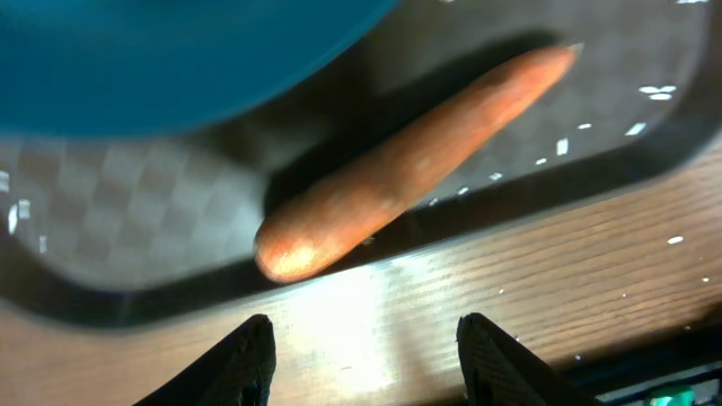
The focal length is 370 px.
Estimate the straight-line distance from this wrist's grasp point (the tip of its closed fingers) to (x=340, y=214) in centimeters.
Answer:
4.0

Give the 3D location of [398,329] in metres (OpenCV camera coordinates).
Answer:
(0.017, 0.061, 0.177)

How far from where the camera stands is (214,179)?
0.136 meters

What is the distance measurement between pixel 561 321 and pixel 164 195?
0.196m

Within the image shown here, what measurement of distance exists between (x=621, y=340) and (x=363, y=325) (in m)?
0.145

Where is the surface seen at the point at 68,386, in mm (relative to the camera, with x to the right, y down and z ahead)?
(-134, 83, 165)

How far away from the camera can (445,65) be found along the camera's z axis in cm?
13.1

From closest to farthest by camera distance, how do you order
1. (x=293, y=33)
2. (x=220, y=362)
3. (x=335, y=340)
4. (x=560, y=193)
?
(x=220, y=362), (x=293, y=33), (x=560, y=193), (x=335, y=340)

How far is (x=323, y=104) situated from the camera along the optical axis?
13.1 cm

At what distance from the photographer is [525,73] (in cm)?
12.0

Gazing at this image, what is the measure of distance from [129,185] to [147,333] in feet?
0.228

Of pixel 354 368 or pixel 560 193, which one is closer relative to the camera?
pixel 560 193

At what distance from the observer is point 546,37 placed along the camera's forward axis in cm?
13.2

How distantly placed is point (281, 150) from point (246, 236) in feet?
0.125

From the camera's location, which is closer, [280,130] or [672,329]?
[280,130]

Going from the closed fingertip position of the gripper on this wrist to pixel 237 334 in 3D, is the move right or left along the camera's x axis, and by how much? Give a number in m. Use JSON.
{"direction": "left", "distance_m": 0.027}

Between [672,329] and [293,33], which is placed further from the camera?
[672,329]

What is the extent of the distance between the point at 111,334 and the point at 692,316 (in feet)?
0.939

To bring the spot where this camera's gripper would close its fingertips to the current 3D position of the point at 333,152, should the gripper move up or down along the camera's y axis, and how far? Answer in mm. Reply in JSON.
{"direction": "up", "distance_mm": 53}

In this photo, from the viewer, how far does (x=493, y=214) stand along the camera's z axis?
0.483 feet

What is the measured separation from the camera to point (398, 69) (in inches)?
5.11

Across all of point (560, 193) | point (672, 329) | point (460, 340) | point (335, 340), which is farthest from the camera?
point (672, 329)

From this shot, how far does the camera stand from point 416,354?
18.4 centimetres

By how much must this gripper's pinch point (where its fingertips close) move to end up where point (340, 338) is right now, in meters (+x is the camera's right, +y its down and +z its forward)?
(-0.010, 0.031, 0.079)

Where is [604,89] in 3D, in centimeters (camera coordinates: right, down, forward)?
(9.4, -4.5, 14.3)

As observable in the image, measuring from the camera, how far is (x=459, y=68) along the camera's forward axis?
0.434 feet

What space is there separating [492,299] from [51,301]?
7.35 inches
